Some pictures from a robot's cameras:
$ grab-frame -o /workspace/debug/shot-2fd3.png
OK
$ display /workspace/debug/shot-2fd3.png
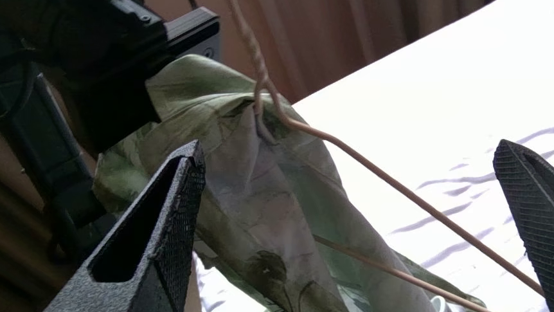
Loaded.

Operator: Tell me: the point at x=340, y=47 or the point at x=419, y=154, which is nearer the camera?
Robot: point at x=419, y=154
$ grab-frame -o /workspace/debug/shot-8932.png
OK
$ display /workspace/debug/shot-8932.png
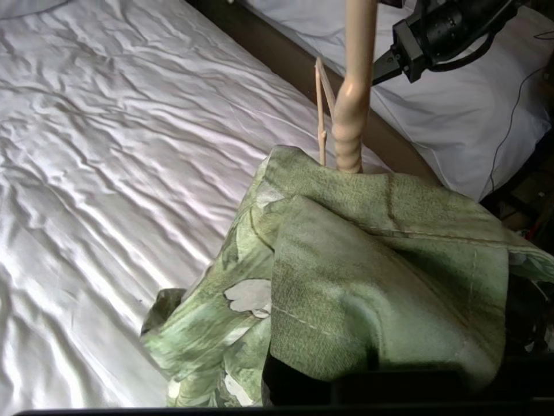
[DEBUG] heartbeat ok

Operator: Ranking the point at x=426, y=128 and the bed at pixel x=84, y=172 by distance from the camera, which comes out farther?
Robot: point at x=426, y=128
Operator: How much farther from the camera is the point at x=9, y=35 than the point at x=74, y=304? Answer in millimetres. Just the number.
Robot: 292
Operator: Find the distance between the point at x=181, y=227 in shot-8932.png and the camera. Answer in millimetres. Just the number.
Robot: 614
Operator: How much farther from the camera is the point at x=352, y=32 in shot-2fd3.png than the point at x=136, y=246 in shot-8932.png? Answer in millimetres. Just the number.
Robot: 1167
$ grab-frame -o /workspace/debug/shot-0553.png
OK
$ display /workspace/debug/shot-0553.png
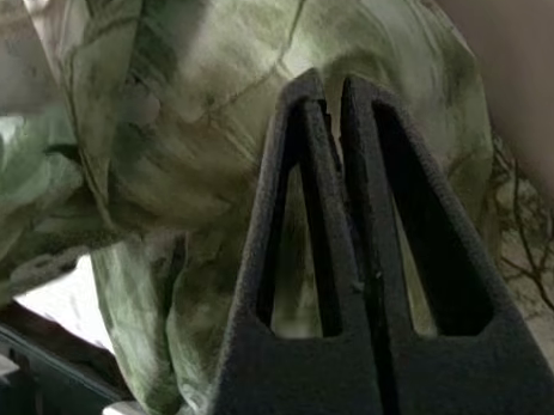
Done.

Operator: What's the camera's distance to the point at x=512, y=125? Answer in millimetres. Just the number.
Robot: 279
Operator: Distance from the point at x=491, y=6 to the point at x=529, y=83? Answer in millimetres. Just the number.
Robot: 30
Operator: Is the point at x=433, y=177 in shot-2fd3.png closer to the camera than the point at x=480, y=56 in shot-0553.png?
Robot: no
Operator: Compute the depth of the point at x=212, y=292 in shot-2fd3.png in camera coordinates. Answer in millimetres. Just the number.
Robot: 682
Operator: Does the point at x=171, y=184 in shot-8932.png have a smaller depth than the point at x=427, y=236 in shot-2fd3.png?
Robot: no
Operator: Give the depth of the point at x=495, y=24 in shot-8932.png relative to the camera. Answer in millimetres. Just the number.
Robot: 480
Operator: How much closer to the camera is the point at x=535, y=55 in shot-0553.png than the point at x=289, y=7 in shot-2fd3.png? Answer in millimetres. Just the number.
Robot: 1373
